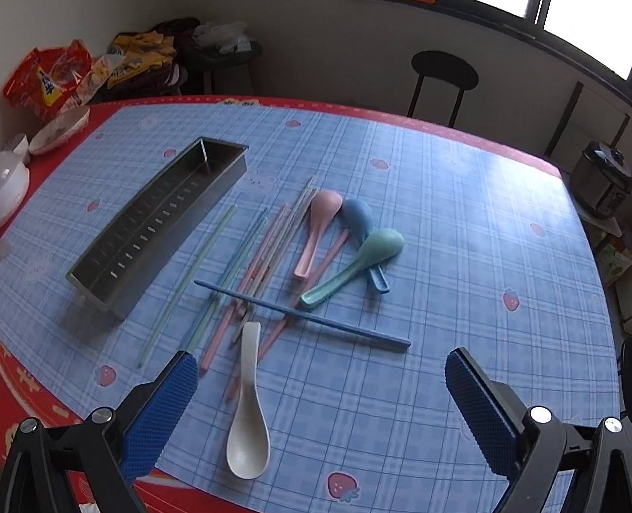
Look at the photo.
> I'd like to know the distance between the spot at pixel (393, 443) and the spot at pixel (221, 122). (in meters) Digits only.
0.571
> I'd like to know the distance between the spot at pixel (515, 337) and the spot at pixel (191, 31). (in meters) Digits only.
1.371
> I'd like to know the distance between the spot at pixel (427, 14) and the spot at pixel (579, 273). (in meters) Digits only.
1.056
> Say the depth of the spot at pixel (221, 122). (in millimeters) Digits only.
523
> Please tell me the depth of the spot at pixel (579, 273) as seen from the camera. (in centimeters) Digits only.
32.9
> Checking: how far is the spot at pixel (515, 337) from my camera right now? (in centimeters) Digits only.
27.9
